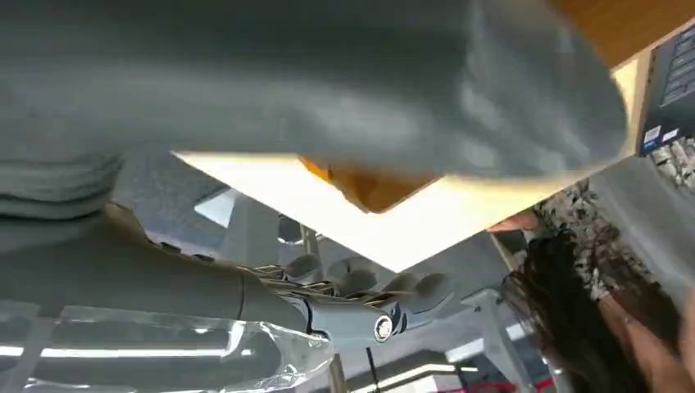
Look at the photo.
Q1. Please report the distance between the lens and point (475, 226). Use millimetres. No need to be exact. Say it as you would aloud.
A1. five hundred fifty-seven millimetres

Q2. What's the distance to point (311, 183) from the camera position in millimetres? No need to be exact. Say it as you would aloud.
A2. three hundred eighty millimetres

Q3. what depth is point (400, 264) at
Use millimetres. No need to be exact. Say it as you would aloud.
A3. six hundred four millimetres

Q4. need distance point (475, 226) to point (400, 264)
Use millimetres. No need to be exact. Say it as you would aloud.
A4. one hundred forty millimetres

